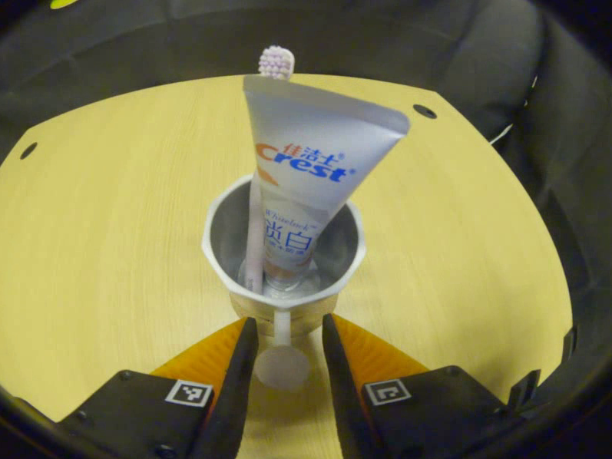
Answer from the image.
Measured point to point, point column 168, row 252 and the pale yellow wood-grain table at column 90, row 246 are 4.9 inches apart.
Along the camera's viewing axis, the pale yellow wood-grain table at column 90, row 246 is 8.9 inches out.
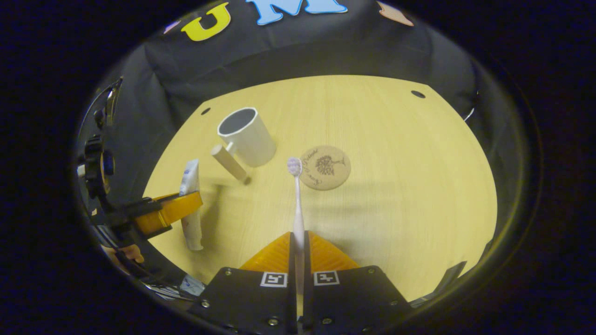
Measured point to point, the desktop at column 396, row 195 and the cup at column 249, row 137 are 10.4 inches apart.
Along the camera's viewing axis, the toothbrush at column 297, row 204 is 6.3 inches out.
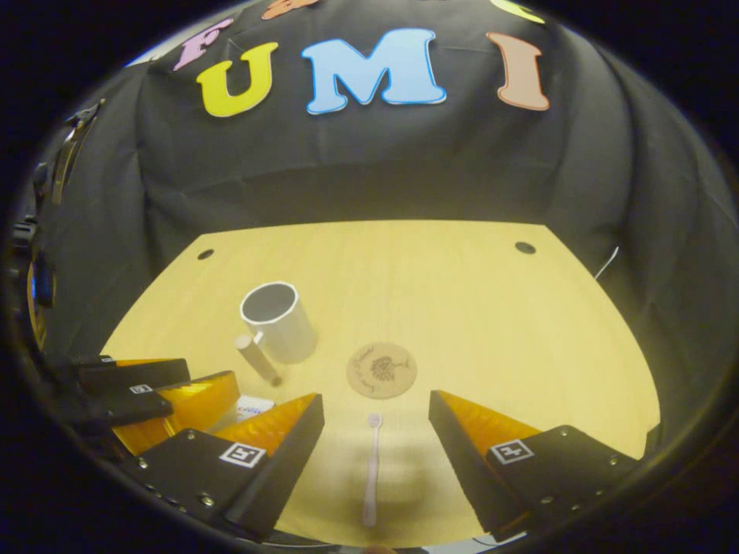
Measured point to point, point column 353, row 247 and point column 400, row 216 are 7.3 inches apart.
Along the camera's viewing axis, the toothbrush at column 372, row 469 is 7.5 inches out.
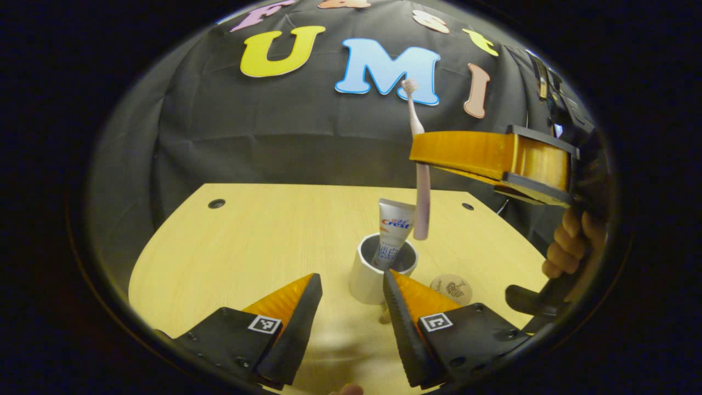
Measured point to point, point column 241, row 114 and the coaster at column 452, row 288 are 34.8 inches apart.
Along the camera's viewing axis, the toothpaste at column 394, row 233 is 8.8 inches out.
